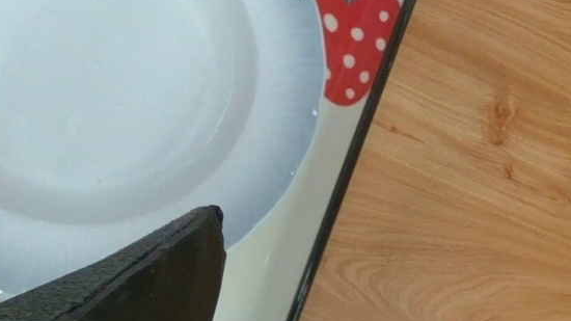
Determine whether pixel 238,158 or pixel 442,218 is closer to the camera. Pixel 238,158
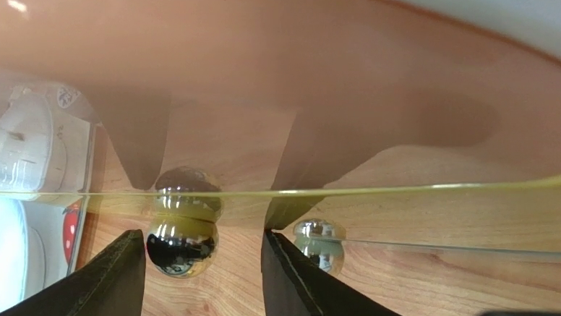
Determine whether pixel 450,300 or pixel 301,306 is closer to the camera. Pixel 301,306
